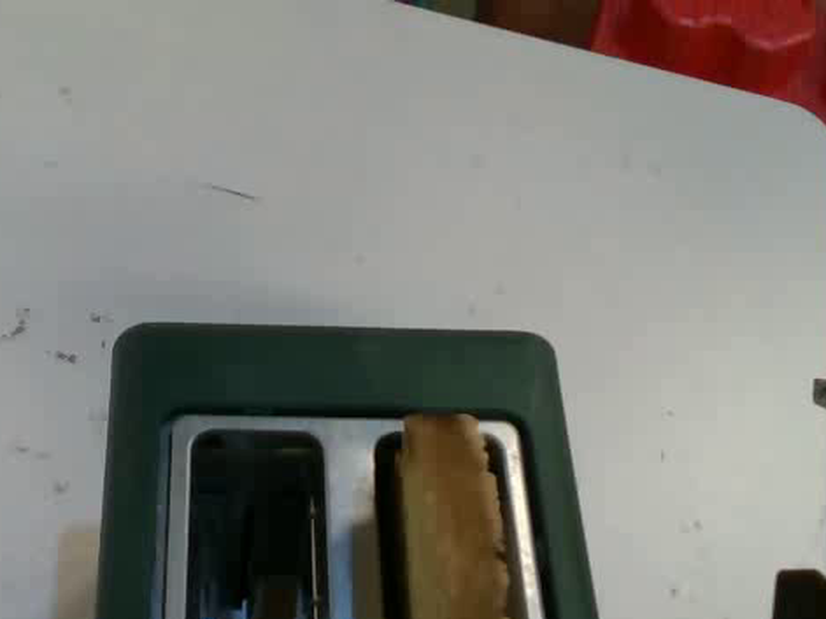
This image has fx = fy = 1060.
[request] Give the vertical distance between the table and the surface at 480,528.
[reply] 212 mm
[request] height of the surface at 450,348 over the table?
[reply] 161 mm
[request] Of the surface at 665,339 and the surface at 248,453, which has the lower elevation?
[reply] the surface at 665,339
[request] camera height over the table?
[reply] 404 mm
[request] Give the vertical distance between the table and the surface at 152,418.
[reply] 159 mm
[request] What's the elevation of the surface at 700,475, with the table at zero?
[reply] 0 mm
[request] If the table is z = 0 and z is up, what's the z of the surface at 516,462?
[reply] 161 mm
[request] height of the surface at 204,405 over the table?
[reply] 160 mm
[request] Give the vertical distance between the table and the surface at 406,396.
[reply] 161 mm
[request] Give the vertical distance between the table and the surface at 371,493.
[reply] 159 mm
